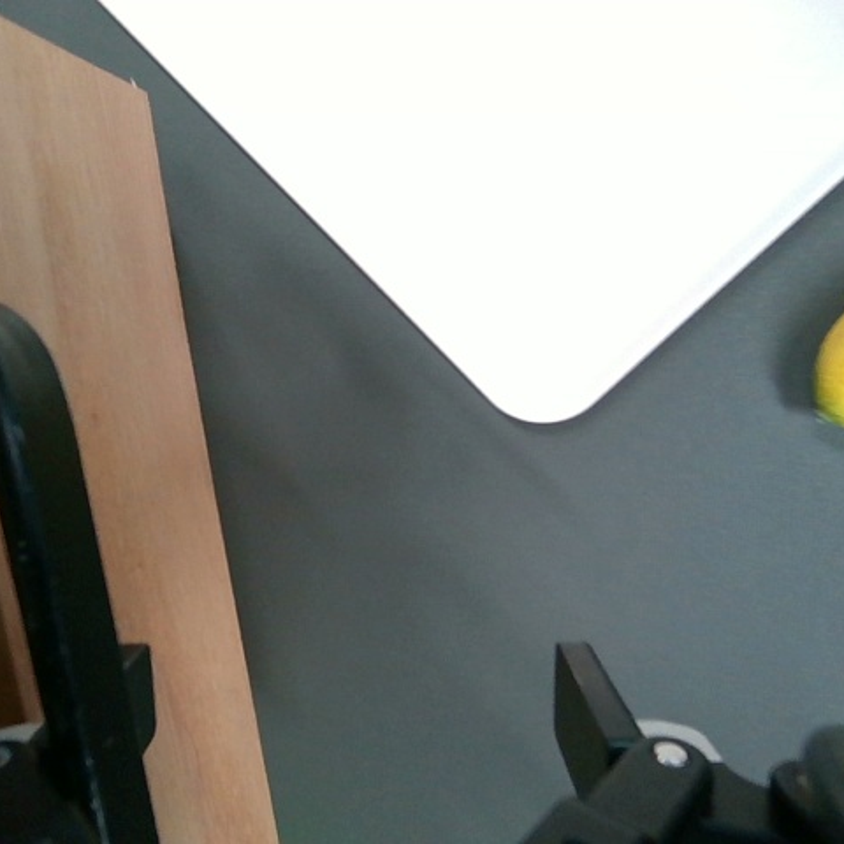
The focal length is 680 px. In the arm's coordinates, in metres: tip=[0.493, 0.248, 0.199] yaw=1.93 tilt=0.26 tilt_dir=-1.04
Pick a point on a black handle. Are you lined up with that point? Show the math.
Black handle: at (23, 494)
Going straight down, the gripper lands at: (476, 453)
Offset right in the image: about -0.031 m
Offset up in the image: about 0.052 m (measured parallel to the ground, though from here the point appears below the landing spot)
Image right, in the arm's axes = (cos(yaw), sin(yaw)) = (cos(1.93), sin(1.93)) = (-0.352, 0.936)
Image up, in the arm's axes = (-sin(yaw), cos(yaw)) = (-0.936, -0.352)
Move = offset right * image right + offset up * image up = -0.031 * (-0.352, 0.936) + 0.052 * (-0.936, -0.352) = (-0.038, -0.047) m
Goal = tip + move = (0.493, 0.248) + (-0.038, -0.047) = (0.455, 0.201) m
Distance to move = sqrt((-0.038)^2 + (-0.047)^2) = 0.060 m
Lined up (within 0.02 m)? 0.060 >= 0.02, so no
